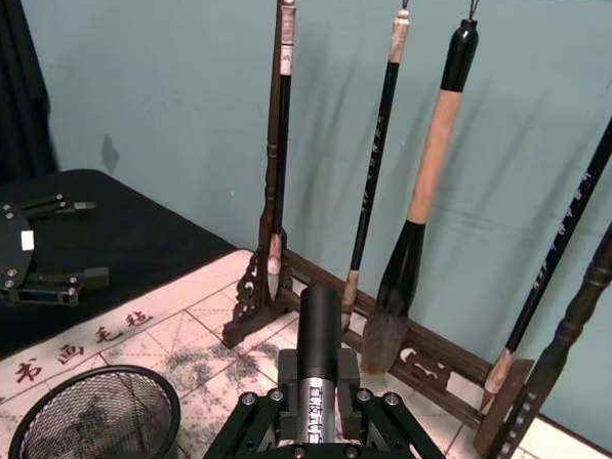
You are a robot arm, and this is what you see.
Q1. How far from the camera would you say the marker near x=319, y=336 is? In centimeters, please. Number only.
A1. 16.1

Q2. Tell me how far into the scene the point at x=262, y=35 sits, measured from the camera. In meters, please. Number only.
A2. 0.445

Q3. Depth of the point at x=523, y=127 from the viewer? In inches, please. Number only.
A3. 12.4

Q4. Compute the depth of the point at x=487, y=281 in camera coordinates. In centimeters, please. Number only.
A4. 37.0

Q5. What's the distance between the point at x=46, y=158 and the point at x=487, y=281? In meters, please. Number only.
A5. 0.893

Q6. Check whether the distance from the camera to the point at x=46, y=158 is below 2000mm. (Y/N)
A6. Y

